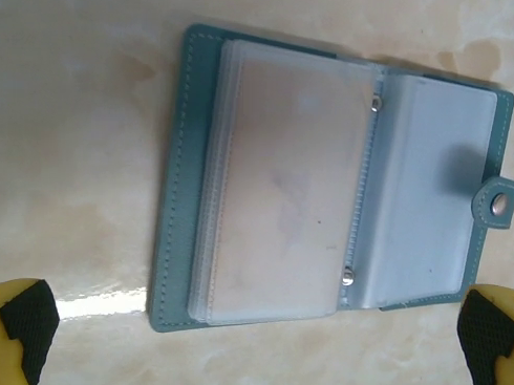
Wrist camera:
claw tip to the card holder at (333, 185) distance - 6.7 centimetres
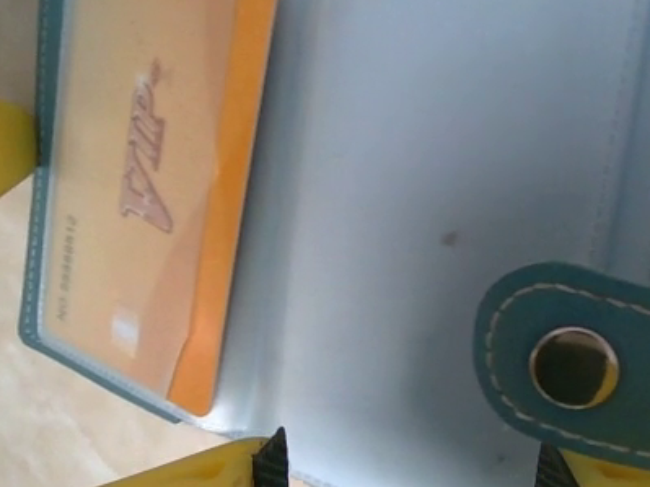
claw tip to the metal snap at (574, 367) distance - 3.1 centimetres
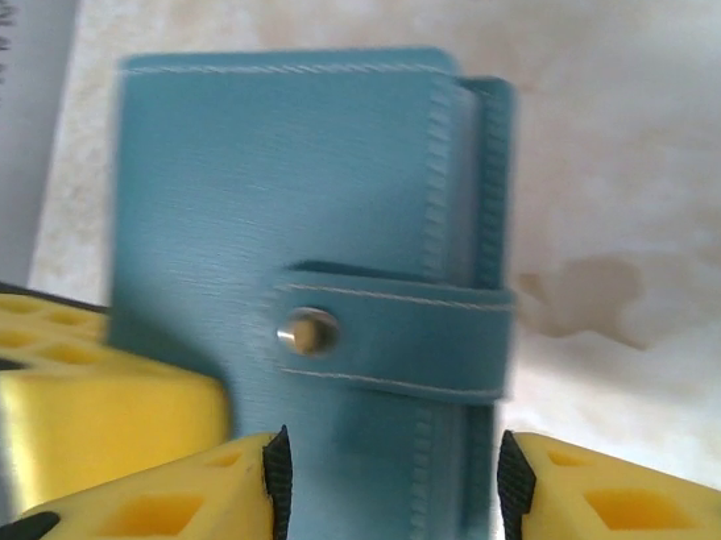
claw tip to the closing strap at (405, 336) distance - 2.2 centimetres
